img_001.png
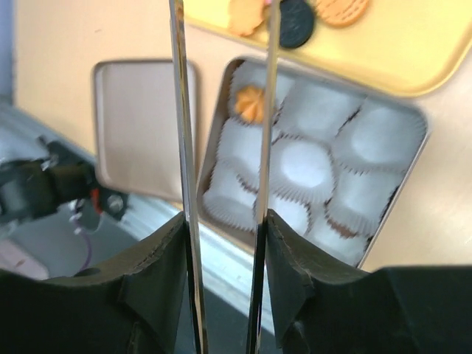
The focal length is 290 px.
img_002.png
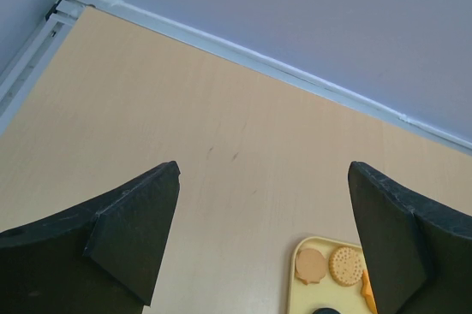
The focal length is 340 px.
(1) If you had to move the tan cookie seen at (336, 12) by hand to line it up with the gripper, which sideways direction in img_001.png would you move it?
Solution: left
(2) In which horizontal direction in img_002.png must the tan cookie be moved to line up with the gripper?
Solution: left
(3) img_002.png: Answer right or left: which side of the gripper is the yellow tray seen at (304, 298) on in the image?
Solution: right
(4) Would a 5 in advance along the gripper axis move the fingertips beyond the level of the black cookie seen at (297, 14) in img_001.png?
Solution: nope
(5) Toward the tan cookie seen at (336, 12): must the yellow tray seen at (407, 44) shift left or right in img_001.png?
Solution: left
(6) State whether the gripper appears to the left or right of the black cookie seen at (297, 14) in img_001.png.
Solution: left
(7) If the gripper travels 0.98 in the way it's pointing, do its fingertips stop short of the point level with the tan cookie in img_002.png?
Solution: yep
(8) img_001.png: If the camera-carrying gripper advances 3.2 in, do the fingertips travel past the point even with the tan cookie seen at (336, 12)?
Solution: nope
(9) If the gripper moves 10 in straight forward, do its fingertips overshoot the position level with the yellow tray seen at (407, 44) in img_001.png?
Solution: yep
